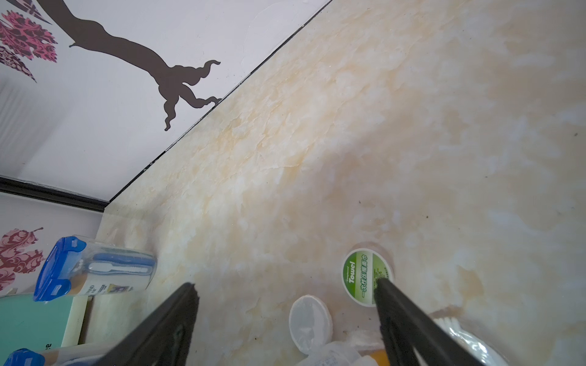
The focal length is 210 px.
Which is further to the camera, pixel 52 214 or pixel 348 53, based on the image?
pixel 52 214

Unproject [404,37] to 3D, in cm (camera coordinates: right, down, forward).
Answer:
(16.2, -17.4, 27.7)

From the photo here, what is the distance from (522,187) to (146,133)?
0.73 m

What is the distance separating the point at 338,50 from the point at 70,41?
0.52 m

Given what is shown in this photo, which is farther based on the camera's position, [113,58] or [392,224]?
[113,58]

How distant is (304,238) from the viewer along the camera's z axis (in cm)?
25.6

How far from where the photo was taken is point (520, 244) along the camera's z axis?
153mm

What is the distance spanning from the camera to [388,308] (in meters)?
0.09

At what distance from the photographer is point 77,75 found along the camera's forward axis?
44.7cm

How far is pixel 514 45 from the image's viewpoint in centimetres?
20.1

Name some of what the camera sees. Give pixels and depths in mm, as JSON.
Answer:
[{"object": "round white tub", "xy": [310, 323], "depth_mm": 207}, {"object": "green-topped tub", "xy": [368, 277], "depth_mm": 197}]

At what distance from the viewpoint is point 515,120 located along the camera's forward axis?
0.18 metres

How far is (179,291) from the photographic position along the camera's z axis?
0.09 meters

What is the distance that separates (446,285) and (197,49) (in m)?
0.55

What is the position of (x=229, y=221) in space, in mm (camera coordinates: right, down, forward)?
(-93, 71, 343)

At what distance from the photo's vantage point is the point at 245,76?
0.51m

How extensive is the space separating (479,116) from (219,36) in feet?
1.53

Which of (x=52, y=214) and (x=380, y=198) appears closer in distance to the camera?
(x=380, y=198)
